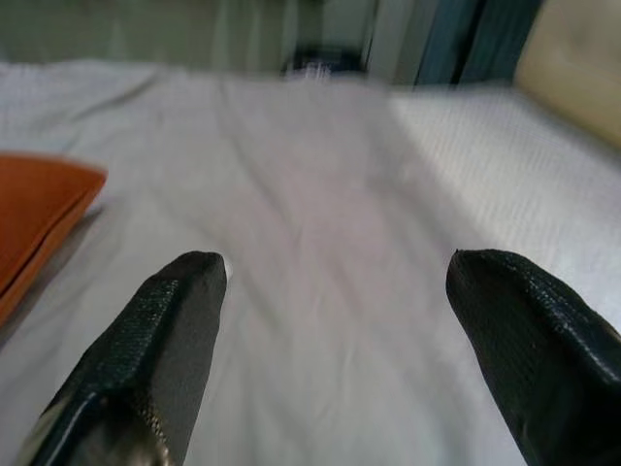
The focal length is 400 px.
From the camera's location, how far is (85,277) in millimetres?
479

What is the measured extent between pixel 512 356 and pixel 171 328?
6.4 centimetres

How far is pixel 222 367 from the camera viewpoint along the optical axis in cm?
40.0

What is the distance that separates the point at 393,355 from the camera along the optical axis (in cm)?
43.2

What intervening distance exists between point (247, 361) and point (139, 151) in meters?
0.472

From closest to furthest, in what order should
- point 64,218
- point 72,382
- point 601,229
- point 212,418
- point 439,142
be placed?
point 72,382
point 212,418
point 64,218
point 601,229
point 439,142

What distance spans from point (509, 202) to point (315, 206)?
379 millimetres

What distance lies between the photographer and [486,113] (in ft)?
3.397

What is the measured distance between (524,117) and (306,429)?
3.294ft

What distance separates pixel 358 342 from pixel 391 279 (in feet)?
0.382

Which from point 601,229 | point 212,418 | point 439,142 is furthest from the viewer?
point 439,142

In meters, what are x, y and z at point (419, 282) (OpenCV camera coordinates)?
(0.142, 0.064, 0.521)

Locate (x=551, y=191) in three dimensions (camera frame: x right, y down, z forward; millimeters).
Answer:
(475, -84, 773)

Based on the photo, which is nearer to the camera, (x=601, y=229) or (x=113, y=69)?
(x=601, y=229)

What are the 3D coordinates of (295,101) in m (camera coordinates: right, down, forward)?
(-0.040, -0.313, 0.926)

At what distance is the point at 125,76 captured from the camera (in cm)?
91.5

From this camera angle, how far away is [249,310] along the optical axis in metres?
0.458

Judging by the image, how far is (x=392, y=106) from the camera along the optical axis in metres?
0.953

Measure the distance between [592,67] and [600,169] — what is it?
9.82 inches

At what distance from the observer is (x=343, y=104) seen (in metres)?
0.937

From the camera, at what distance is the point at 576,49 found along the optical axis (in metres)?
0.934

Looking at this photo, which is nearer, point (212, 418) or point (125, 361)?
point (125, 361)

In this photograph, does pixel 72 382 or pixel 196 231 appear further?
pixel 196 231
